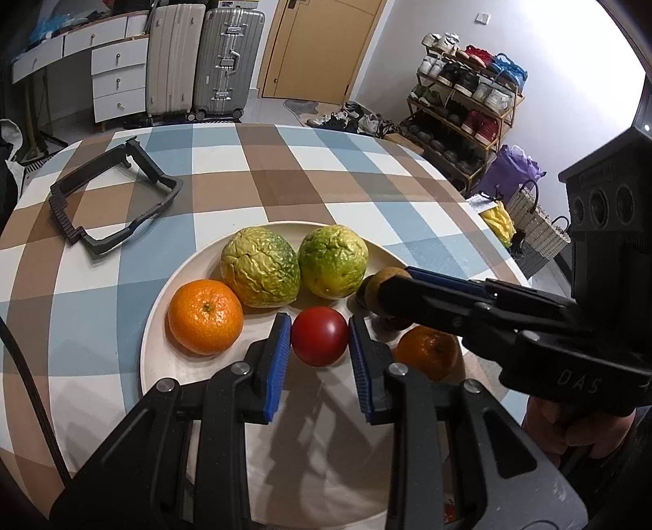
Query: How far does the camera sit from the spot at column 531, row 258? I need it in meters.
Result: 0.77 m.
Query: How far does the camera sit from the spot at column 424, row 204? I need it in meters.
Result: 0.32 m.
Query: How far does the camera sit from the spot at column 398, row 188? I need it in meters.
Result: 0.33 m.
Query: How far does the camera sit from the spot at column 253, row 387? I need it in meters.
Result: 0.07 m.
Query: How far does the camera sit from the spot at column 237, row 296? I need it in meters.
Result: 0.13 m.
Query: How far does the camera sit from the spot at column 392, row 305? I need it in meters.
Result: 0.11 m.
